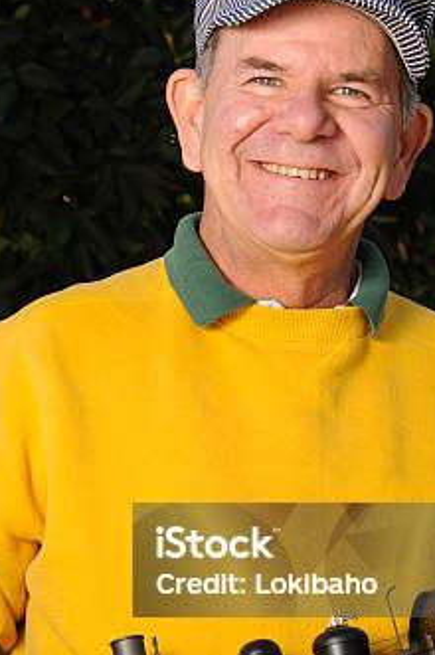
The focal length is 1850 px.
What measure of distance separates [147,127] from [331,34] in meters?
1.46

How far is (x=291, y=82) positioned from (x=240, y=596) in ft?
1.81

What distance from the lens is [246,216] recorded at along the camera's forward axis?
203 centimetres

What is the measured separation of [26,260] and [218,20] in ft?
4.54

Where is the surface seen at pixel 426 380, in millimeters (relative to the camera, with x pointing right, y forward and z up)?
(232, 2049, -59)

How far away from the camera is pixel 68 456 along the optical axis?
1.87 m

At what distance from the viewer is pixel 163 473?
188 cm

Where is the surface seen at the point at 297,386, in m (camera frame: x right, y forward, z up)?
(0.09, 1.96, -0.06)

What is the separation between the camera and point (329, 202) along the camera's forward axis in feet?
6.57

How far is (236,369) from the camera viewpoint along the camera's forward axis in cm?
197

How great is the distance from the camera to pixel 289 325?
2.02m

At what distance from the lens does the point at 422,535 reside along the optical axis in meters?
1.92

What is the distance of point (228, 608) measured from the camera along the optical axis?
1845mm

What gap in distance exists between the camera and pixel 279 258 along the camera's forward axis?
205cm

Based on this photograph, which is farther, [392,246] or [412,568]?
[392,246]

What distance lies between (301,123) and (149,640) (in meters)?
0.56

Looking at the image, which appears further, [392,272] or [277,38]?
[392,272]

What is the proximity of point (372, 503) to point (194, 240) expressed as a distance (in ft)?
1.30

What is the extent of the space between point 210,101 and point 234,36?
81 millimetres

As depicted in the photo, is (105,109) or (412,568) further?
(105,109)

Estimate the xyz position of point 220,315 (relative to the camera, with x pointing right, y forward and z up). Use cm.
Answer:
(0, 199, 1)
